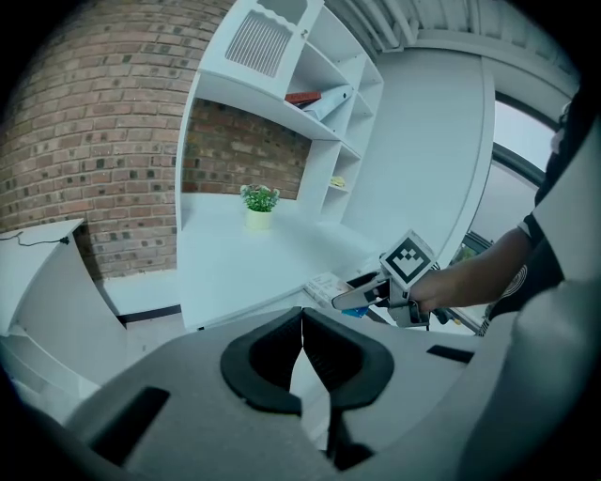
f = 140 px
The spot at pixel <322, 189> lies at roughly 817 millimetres from the camera.
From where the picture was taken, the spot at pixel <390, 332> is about 56 millimetres away.
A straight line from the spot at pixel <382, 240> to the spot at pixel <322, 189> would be 718 millimetres long.
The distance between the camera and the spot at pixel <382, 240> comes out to 1114 millimetres.
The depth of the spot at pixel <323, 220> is 1025 millimetres.
